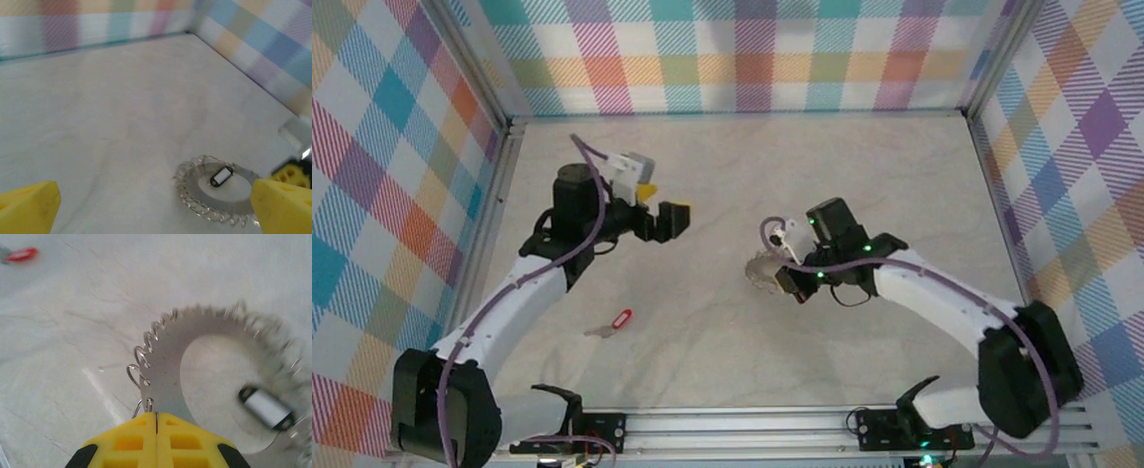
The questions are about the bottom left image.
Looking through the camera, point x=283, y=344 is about 173mm away.
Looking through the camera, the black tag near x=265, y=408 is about 151mm away.
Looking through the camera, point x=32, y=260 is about 274mm away.
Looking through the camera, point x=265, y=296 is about 184mm away.
